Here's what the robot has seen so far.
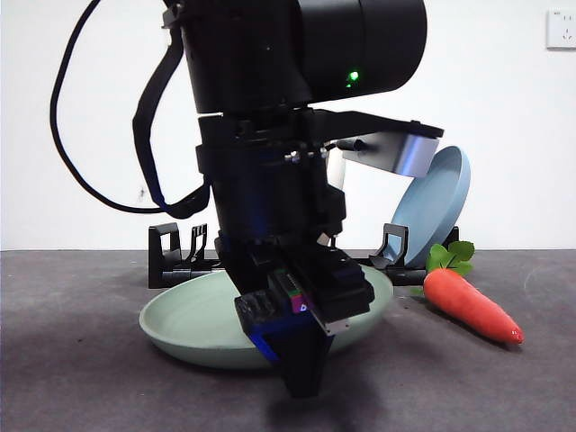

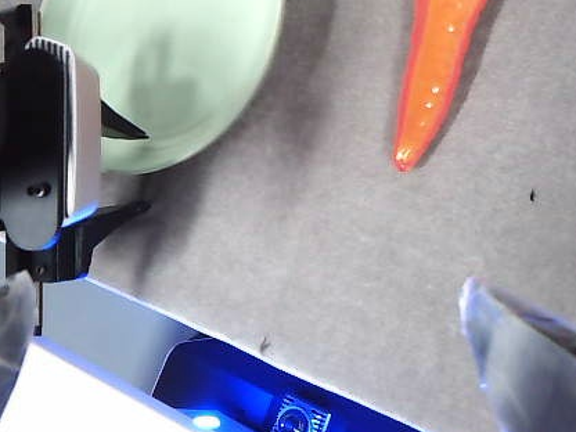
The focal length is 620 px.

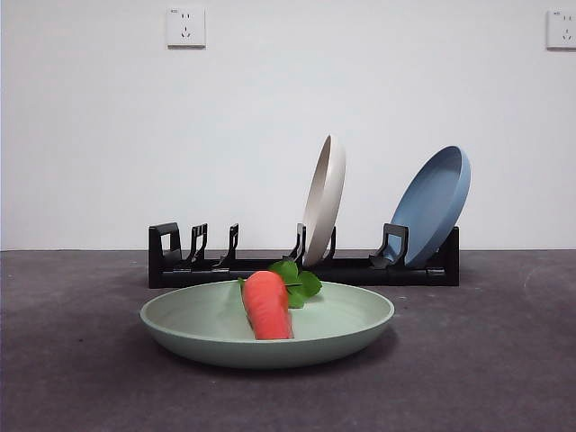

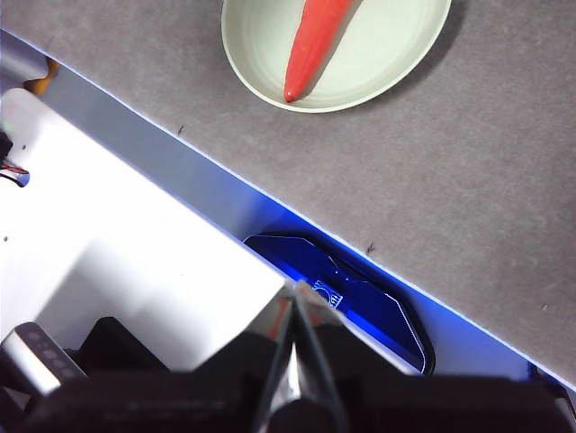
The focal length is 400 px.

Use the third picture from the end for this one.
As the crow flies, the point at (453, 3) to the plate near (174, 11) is 194 millimeters.
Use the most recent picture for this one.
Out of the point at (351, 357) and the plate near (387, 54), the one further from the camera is the plate near (387, 54).
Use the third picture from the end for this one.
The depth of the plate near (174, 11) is 420 millimeters.
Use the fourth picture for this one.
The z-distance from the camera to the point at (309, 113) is 363 millimeters.
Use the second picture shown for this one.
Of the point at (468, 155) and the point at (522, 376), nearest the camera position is the point at (522, 376).
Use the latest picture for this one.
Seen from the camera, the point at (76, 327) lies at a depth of 407 millimeters.
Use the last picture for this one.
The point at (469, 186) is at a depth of 312 millimeters.
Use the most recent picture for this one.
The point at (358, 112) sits 349 millimeters from the camera.
